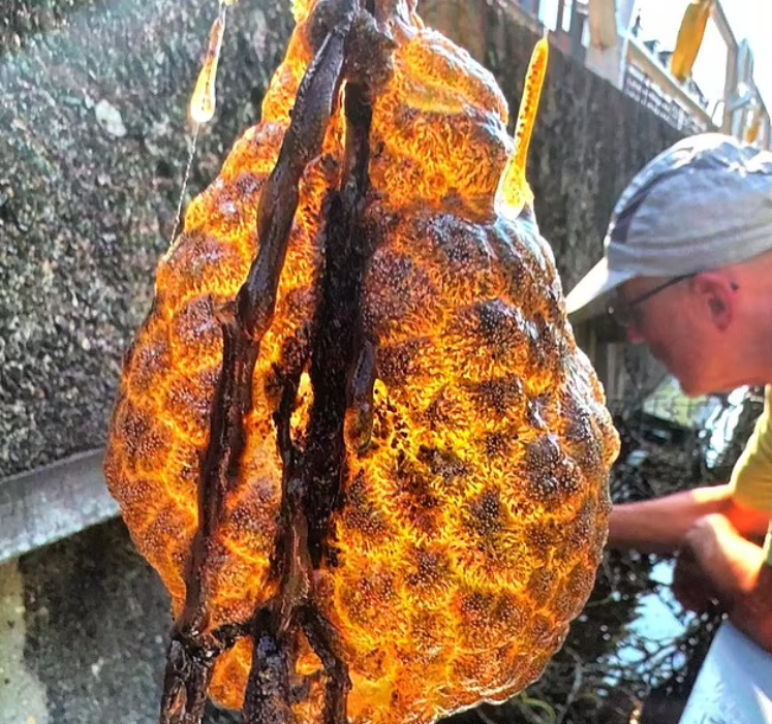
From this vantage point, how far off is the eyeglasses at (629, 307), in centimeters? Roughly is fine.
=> Around 148 centimeters
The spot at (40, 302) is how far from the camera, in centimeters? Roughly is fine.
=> Around 86 centimeters
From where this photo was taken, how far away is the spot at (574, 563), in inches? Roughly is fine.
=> Around 28 inches
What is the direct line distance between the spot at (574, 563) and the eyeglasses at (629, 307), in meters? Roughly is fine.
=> Around 0.79 meters
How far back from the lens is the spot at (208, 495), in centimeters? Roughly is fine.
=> Around 70 centimeters
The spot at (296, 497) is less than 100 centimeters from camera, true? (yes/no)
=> Yes
